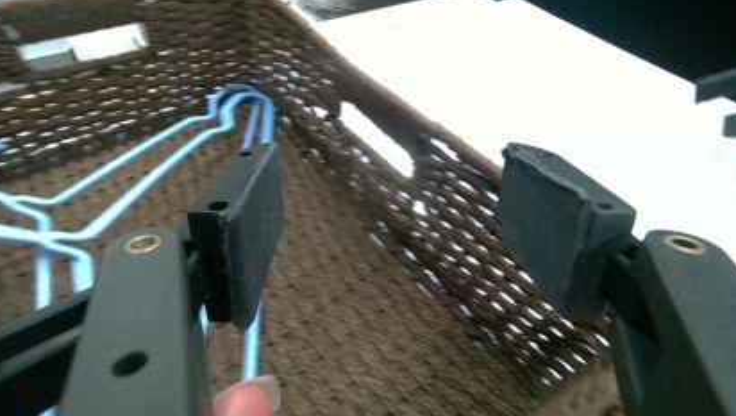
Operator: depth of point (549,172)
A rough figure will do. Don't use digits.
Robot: Ninety-four millimetres.
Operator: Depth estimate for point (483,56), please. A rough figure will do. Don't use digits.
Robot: Five hundred twenty-two millimetres.
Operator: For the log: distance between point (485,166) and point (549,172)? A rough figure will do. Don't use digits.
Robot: One hundred eight millimetres.
